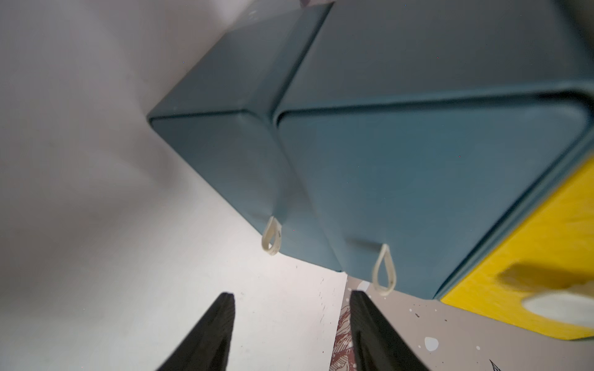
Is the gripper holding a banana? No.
Estimate the camera's range to the drawer at pixel [418, 192]. Give it in m. A rough figure will do. 0.07 m
which is nearer, point [303, 248] or point [81, 19] point [81, 19]
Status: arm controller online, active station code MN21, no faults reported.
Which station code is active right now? The active station code is MN21.
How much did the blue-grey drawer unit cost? Can't tell from the photo.
So how far away from us is point [477, 223] in this picture in m? A rough figure will do. 0.08 m
As seen in the photo, which lies farther from the camera: point [120, 212] or point [297, 311]? point [297, 311]
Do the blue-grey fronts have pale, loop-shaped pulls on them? Yes, there are pale loop-shaped pulls on the blue-grey fronts.
